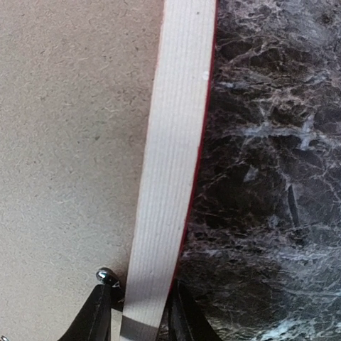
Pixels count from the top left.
left or right for the small metal stud located at (106, 276)
a. right b. left
b.
